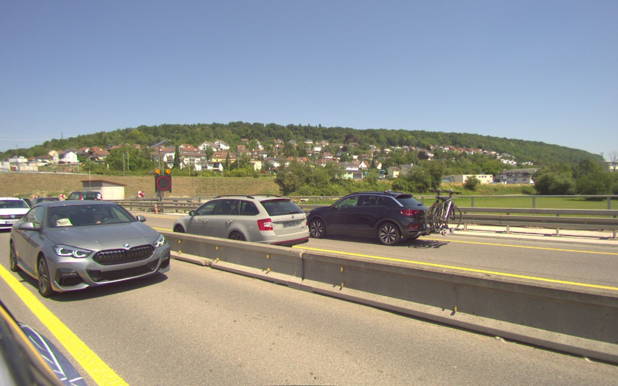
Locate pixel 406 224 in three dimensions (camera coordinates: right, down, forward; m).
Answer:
(2.77, 0.86, 8.67)

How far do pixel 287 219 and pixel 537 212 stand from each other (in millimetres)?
8499

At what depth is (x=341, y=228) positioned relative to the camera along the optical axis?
1008 centimetres

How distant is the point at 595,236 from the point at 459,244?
4256 millimetres

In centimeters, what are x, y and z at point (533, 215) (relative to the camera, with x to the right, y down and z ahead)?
(725, 73, 1017)

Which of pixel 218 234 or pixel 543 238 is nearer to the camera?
pixel 218 234

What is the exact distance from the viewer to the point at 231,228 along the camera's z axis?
25.0ft

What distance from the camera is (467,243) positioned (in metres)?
9.46

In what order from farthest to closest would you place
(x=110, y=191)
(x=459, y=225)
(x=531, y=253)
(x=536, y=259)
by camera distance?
(x=110, y=191) > (x=459, y=225) > (x=531, y=253) > (x=536, y=259)

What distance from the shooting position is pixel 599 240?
29.2 ft

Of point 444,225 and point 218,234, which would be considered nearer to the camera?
point 218,234

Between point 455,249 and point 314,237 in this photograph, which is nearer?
point 314,237

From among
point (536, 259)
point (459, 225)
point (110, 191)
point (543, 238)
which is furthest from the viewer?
point (110, 191)

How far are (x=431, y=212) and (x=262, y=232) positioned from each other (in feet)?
15.0

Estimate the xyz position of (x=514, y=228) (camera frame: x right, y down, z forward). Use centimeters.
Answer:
(745, 127, 1139)

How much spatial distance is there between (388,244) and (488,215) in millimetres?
4315

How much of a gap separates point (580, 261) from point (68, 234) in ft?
32.7

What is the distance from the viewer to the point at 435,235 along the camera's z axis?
27.5 feet

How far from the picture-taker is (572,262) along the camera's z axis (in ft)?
21.1

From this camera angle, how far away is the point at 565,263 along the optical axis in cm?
650

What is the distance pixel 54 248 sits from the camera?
18.3 feet

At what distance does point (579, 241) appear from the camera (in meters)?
8.98

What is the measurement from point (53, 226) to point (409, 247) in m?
7.98
